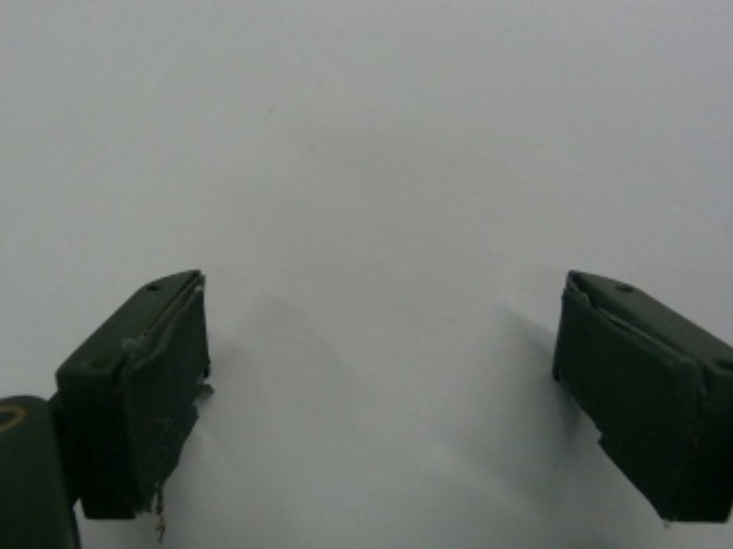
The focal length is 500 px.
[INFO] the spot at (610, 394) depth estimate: 8.1 centimeters.
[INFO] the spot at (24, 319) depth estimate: 11.1 centimeters.
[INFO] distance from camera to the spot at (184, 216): 12.7 centimeters.
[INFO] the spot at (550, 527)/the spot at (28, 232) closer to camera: The spot at (550, 527).
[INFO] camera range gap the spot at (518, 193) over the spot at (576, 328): 4.7 centimeters.
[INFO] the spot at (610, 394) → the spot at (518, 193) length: 6.9 centimeters.
